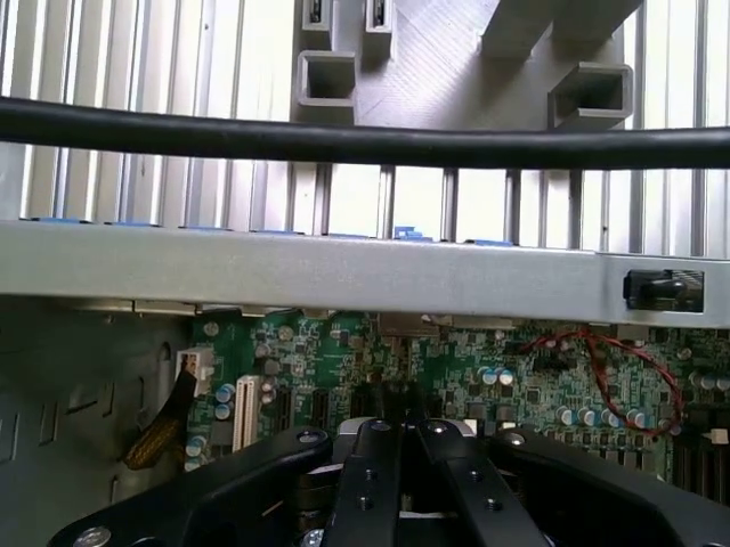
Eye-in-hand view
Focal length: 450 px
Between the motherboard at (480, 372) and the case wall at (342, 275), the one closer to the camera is the case wall.
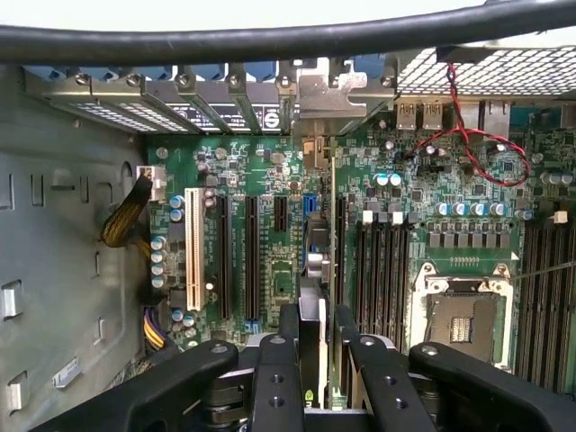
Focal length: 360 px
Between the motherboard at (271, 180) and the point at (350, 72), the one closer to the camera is the point at (350, 72).
